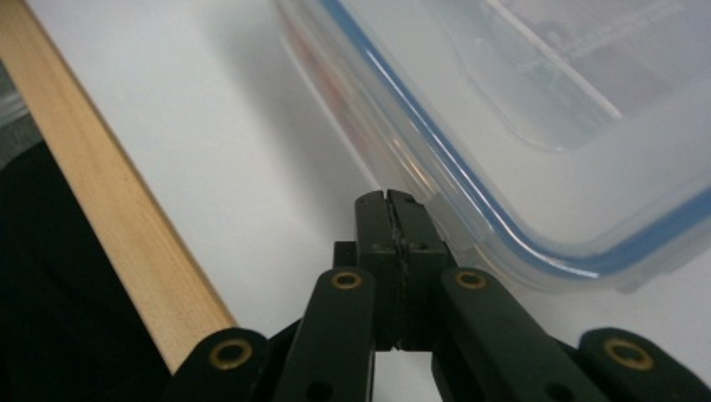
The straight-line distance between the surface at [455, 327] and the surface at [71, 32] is 256 mm.
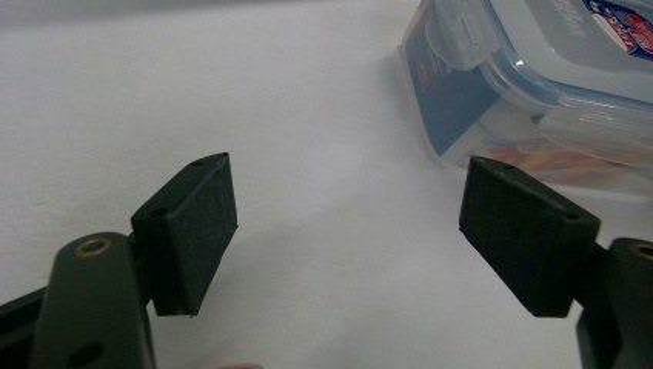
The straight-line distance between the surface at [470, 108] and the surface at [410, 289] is 90 mm.
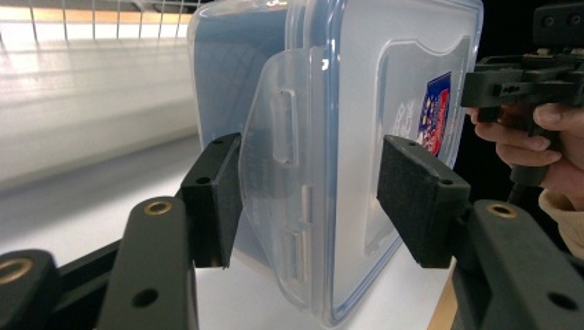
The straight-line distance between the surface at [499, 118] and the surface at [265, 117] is 265 mm.
